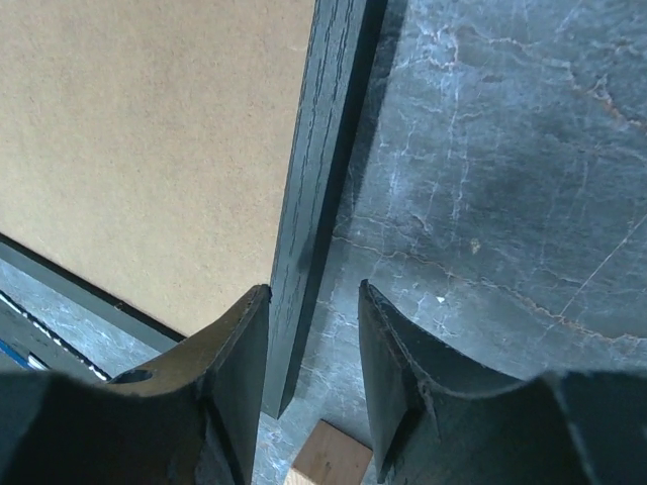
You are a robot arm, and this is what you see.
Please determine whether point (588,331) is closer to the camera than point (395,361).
Nope.
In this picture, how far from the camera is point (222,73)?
14.6 centimeters.
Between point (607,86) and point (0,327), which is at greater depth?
Point (0,327).
